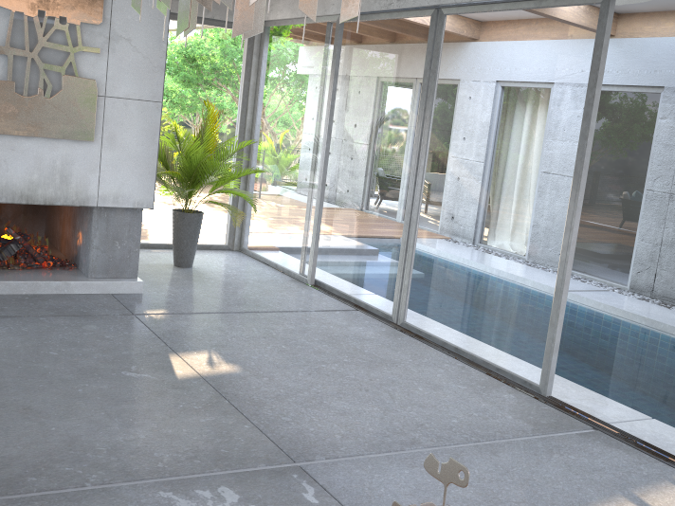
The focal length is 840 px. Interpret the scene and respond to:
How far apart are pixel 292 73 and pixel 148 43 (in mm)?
2338

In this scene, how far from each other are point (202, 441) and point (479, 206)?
10.2 feet

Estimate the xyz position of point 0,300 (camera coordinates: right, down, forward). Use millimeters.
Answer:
(-2723, 388, 6657)

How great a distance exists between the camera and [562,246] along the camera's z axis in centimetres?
583

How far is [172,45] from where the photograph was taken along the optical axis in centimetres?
933

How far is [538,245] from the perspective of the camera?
19.8ft

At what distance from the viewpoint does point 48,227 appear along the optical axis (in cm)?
879

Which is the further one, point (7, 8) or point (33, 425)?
point (7, 8)

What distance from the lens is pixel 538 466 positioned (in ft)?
15.5

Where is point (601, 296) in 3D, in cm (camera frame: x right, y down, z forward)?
(306, 50, 999)

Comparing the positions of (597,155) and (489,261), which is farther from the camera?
(597,155)

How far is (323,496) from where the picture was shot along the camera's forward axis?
4.01 metres

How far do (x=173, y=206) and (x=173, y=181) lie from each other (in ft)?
0.95

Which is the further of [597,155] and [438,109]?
[597,155]

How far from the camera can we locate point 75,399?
479cm

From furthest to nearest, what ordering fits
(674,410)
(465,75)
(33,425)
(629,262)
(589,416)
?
(629,262) → (465,75) → (674,410) → (589,416) → (33,425)

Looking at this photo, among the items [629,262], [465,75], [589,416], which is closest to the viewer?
[589,416]

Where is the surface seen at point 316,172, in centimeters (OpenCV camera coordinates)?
(-22, -82, 861)

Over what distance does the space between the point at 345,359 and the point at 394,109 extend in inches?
98.6

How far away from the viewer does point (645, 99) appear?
10402 millimetres

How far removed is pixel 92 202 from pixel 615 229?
668 centimetres

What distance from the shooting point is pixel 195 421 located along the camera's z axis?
4707 mm

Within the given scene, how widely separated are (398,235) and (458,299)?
38.8 inches
